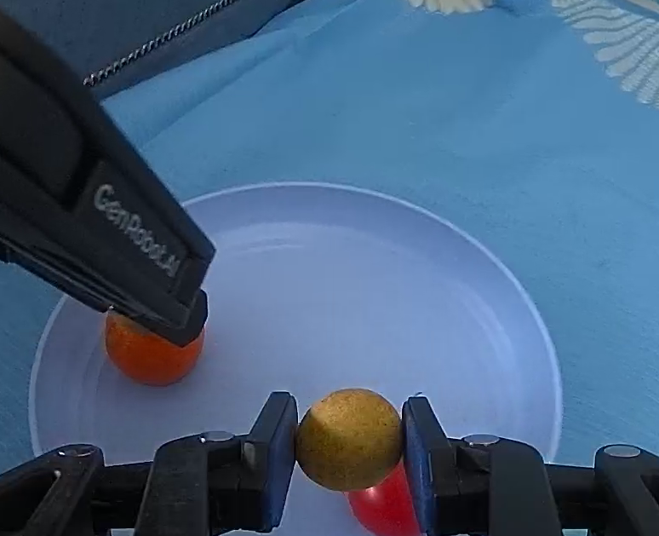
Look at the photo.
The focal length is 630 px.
(1) If I'm looking through this camera, how far away is point 149,101? (Unit: inches) Roughly is fine.
Solution: 13 in
(2) If I'm looking through this camera, how far away is the blue cloth @ 656,218? (Unit: inches) Roughly is fine.
Solution: 12 in
(3) If I'm looking through this camera, how far away is point 329,36? (Unit: inches) Roughly is fine.
Solution: 16 in
(4) If I'm looking through this camera, how far away is the speckled yellow fruit @ 349,433? (Unit: inches) Roughly is fine.
Solution: 5 in
(5) If I'm looking through this camera, how far away is the pale plate @ 358,278? (Unit: inches) Roughly is fine.
Solution: 11 in
(6) If I'm looking through this camera, how far away is point 221,317? (Unit: inches) Roughly is fine.
Solution: 10 in
(7) Point 385,101 vs point 361,263: how much deeper into the scene is the first? (Unit: inches) Roughly is fine.
Solution: 4 in
